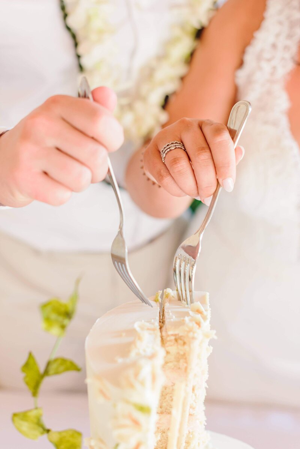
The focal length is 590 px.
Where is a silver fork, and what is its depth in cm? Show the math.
Location: (119, 238)
Edge pixels: (83, 76), (150, 306)
Apparent size = √((150 - 83)² + (306 - 76)²) = 240 px
Real size ≈ 17.5 cm
Distance = focal length · real size / apparent size = 590 · 17.5 / 240 = 43.0 cm
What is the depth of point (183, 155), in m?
0.47
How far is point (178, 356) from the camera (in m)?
0.42
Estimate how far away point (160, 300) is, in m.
0.46
